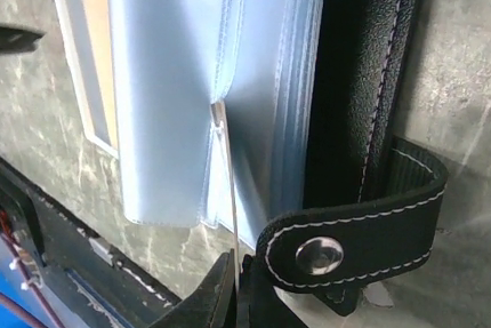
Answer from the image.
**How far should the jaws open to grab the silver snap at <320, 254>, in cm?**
about 1.0 centimeters

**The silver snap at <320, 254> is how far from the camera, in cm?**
about 10.2 centimeters

